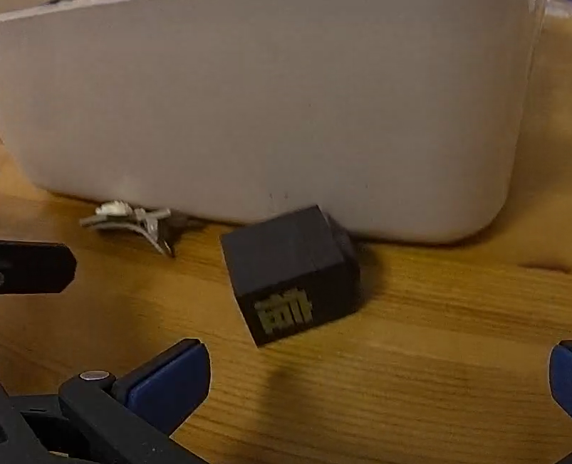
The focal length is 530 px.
lens-to-spot at pixel (75,120) distance: 218 millimetres
est. distance the spot at pixel (393,225) to the spot at pixel (78,25): 142 millimetres
the spot at pixel (161,151) depth estimate: 211 millimetres
real distance the spot at pixel (328,266) to the spot at pixel (37,141): 166 millimetres
distance between the spot at pixel (75,120) and the spot at pixel (161,151): 46 millimetres
lens-to-spot at pixel (328,266) distance: 180 millimetres
the spot at pixel (37,141) compared to the spot at pixel (393,225), nearer: The spot at pixel (393,225)
lens-to-spot at pixel (78,25) distance: 173 millimetres
